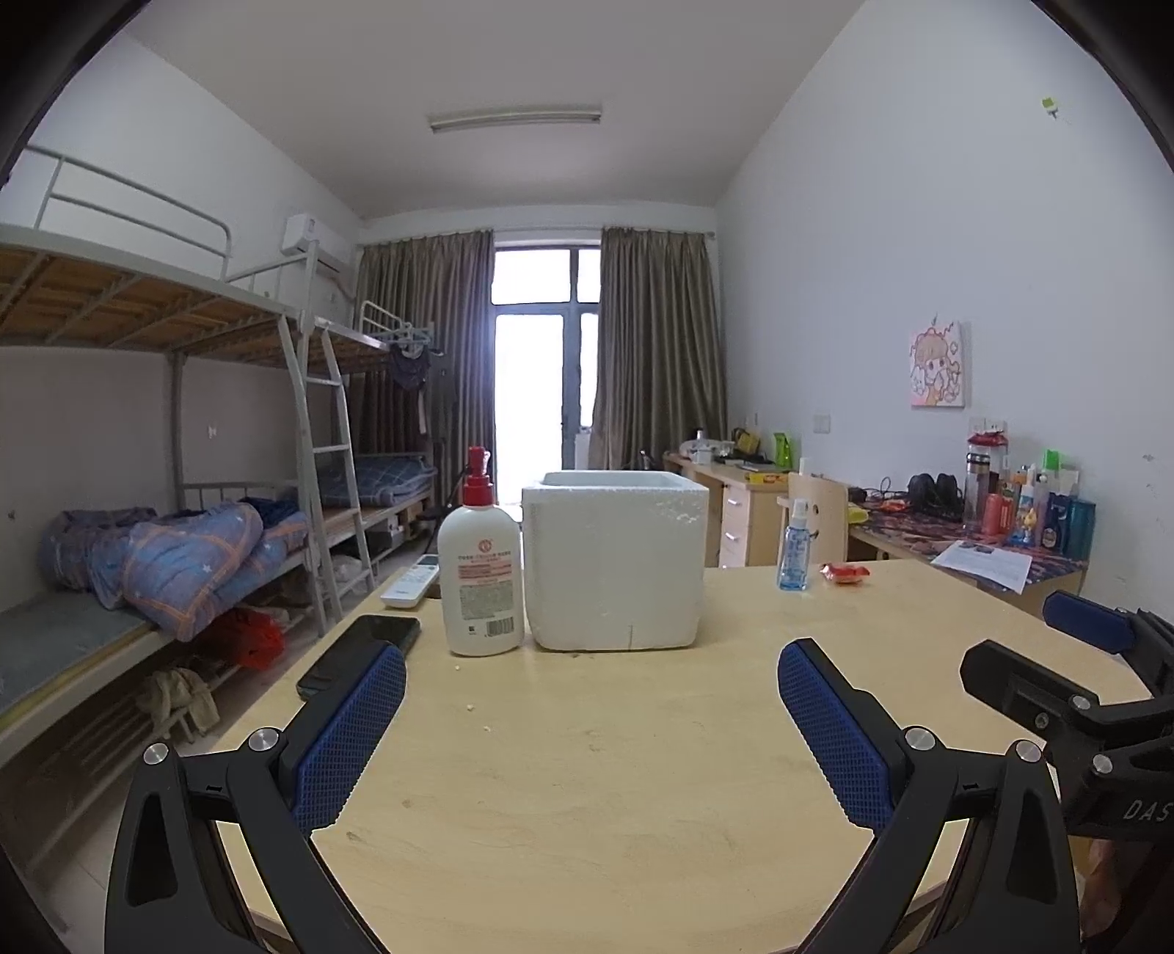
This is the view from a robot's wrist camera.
Width of the white foam box seen at (613, 544) please. Give it in m. Round it.
Answer:
0.17 metres wide.
Tell me the distance from the viewpoint to the white foam box seen at (613, 544). Give it in m. Round it.
Answer:
It's 0.41 metres away.
Estimate depth: the small red packet seen at (841, 574). Give it in m. Round it.
Answer:
It's 0.59 metres away.
How far off is the remote control seen at (405, 591) from whoever took this picture? Give it in m. Round it.
Answer:
The remote control seen at (405, 591) sits about 0.52 metres away.
